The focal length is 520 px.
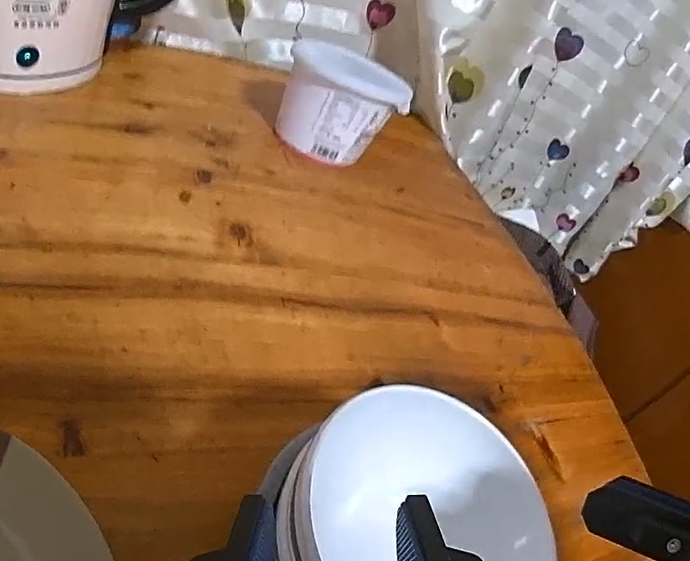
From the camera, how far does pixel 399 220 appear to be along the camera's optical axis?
1.505 feet

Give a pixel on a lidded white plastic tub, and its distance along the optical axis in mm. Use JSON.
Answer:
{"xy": [338, 99], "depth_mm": 422}

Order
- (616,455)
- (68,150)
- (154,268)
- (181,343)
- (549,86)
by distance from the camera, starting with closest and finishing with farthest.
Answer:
(181,343) → (154,268) → (68,150) → (616,455) → (549,86)

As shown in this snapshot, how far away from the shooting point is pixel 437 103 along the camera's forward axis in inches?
25.85

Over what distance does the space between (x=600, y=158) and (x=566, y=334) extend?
1.985 ft

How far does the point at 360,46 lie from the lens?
2.242ft

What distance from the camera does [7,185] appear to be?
0.284 meters

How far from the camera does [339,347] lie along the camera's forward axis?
1.014ft

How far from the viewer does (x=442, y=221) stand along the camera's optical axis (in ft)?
1.626

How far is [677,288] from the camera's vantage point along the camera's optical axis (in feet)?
2.994

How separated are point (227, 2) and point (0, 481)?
22.95 inches

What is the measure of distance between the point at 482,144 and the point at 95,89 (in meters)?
0.593

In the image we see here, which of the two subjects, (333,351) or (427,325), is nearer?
(333,351)

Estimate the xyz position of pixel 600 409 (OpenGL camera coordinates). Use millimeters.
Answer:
(226, -104, -400)

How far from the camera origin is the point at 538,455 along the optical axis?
1.053ft

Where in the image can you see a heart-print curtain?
[585, 3]

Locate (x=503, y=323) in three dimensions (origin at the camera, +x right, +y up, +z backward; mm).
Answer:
(133, -33, -417)

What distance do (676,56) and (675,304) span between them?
50.3cm

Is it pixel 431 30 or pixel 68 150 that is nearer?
pixel 68 150

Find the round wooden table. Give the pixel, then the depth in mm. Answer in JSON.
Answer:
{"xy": [100, 255], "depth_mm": 278}
